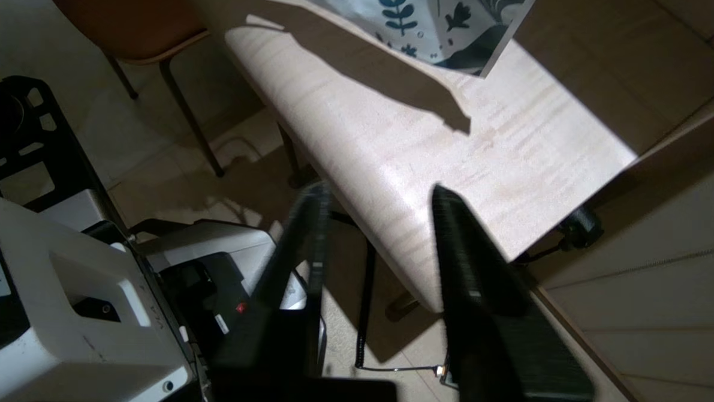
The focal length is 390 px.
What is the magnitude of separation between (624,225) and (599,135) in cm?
38.4

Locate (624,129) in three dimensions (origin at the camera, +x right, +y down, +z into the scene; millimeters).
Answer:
(232, -62, 337)

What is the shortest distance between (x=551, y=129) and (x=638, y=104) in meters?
0.088

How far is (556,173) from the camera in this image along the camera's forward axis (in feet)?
1.053

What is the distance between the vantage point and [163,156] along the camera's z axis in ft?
3.872

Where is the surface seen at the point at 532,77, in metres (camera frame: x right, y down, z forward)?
(0.158, -0.111, 0.351)

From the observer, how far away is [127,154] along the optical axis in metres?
1.185

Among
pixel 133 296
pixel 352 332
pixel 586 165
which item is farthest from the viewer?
pixel 352 332

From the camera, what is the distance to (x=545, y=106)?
0.342 meters

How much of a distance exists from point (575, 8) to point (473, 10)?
20.9 centimetres

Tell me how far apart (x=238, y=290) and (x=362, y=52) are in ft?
1.933

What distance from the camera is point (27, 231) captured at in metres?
0.283

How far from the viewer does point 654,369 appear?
802mm

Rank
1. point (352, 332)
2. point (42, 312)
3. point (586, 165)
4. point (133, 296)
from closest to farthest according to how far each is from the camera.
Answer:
point (42, 312) → point (586, 165) → point (133, 296) → point (352, 332)

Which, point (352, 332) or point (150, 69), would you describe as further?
point (150, 69)

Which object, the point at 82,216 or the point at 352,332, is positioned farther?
the point at 352,332

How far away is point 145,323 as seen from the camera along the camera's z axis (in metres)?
0.411

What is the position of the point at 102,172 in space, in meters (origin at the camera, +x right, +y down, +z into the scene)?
(-0.784, -0.088, 1.165)

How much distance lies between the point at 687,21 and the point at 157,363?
0.609 metres

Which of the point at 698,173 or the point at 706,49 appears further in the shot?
the point at 698,173

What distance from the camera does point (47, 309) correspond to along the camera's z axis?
0.821ft

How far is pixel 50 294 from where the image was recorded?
0.863 feet

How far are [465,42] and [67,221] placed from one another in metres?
0.503
